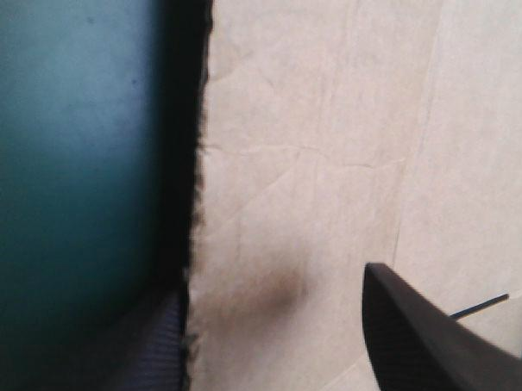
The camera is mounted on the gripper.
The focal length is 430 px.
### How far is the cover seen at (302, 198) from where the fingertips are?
About 3.0 centimeters

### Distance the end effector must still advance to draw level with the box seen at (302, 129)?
About 1.8 centimeters

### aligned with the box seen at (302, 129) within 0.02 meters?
No

